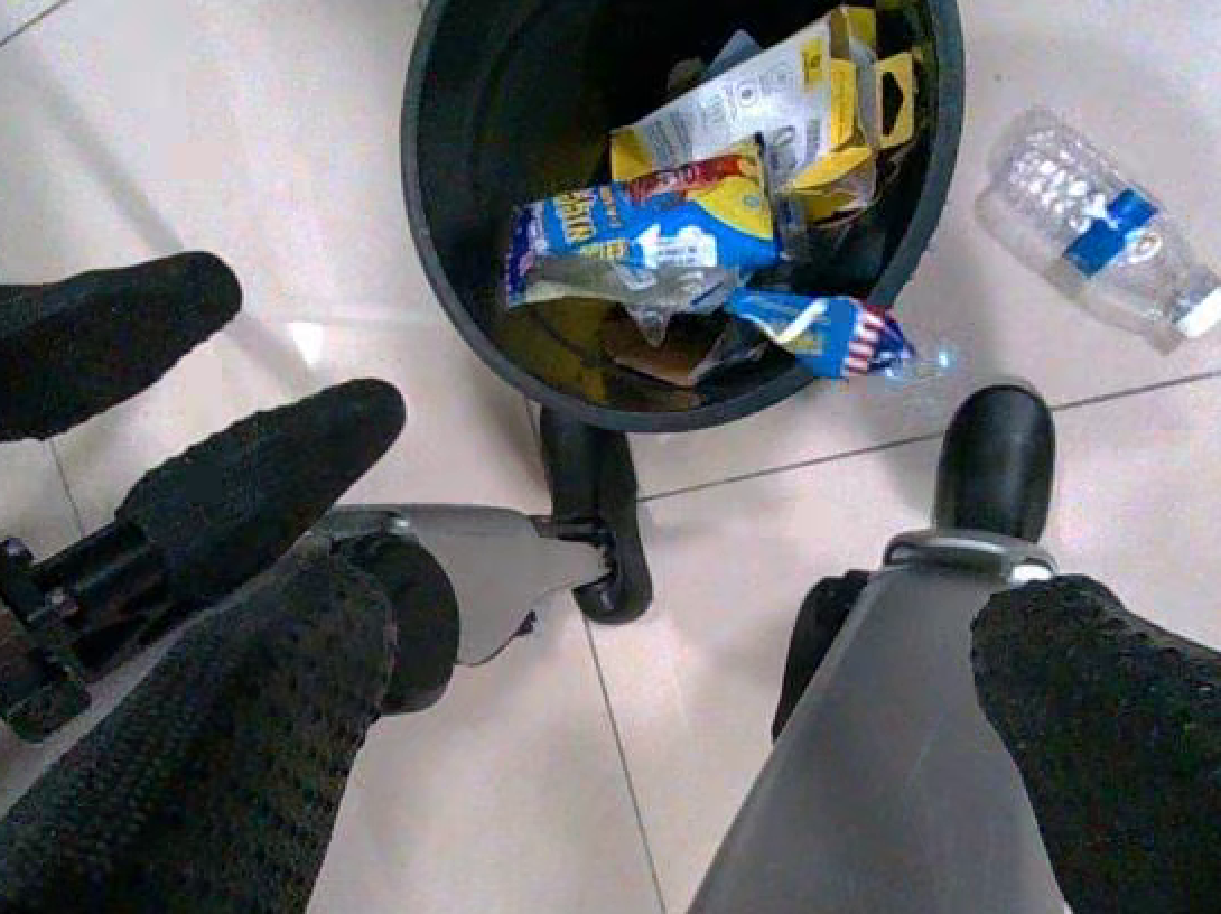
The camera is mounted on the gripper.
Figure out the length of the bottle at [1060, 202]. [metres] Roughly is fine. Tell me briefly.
The true length of the bottle at [1060, 202], not its pixel size, is 0.16 metres.
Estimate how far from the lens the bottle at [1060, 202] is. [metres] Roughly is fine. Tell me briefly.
Seen from the camera, the bottle at [1060, 202] lies at a depth of 0.54 metres.
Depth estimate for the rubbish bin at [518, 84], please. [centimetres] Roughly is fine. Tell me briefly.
In this image, the depth of the rubbish bin at [518, 84] is roughly 49 centimetres.
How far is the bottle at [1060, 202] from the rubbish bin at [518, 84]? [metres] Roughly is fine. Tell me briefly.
Going straight from the bottle at [1060, 202] to the rubbish bin at [518, 84] covers 0.33 metres.
